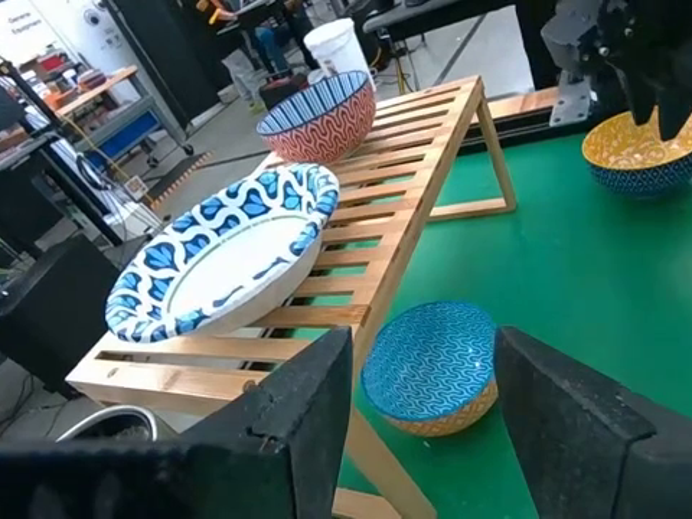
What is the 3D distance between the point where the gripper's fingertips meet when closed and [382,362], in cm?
32.0

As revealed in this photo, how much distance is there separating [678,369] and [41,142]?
3.355 meters

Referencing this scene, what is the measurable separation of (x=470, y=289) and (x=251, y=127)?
4.654 meters

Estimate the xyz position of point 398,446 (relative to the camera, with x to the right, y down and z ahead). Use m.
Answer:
(0.046, 0.161, 0.399)

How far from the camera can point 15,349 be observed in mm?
2161

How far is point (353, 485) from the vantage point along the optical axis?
0.388m

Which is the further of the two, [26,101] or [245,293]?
[26,101]

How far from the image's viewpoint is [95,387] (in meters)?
0.355

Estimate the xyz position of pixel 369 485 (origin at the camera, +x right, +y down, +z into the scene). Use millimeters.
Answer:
(20, 185, 380)

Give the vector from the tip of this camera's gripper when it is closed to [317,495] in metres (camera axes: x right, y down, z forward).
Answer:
(-0.023, 0.018, -0.033)

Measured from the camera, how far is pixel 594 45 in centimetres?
31.4

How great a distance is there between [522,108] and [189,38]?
5.613 m

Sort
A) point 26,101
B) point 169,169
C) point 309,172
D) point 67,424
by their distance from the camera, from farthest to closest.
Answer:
point 169,169 > point 26,101 > point 67,424 > point 309,172

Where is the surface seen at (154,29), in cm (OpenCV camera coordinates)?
(-207.8, -251.7, 526.7)

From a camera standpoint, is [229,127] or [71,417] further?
[229,127]

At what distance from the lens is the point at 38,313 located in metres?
2.105

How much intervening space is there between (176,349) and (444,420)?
7.83 inches

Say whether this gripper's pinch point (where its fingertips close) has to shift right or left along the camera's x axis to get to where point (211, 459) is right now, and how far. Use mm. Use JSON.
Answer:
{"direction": "left", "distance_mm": 30}

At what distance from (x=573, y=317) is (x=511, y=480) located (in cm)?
16.3

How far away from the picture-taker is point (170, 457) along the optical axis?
0.036 meters

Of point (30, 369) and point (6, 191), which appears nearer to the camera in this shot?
point (30, 369)

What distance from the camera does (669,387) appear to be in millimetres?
326

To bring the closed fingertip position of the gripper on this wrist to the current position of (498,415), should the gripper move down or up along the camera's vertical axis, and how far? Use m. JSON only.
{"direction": "down", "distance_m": 0.109}

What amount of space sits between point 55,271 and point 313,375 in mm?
2510

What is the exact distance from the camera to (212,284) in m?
0.372

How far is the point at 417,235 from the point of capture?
1.121 ft

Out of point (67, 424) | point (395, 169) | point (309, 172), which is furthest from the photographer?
point (67, 424)
